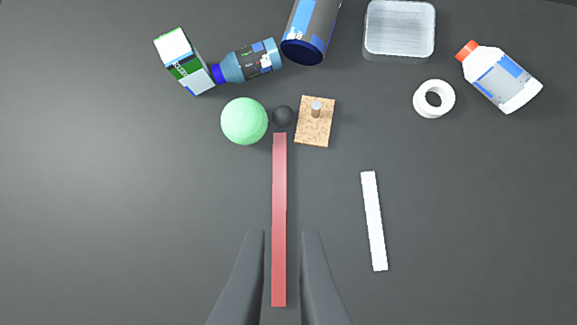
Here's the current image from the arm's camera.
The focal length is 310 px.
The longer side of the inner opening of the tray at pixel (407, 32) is 9.6cm.
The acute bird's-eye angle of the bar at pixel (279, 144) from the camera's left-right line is 90 deg.
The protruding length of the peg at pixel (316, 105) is 3.9cm.
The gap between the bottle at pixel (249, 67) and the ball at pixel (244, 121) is 3.2cm.
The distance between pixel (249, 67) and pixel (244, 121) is 9.1cm.
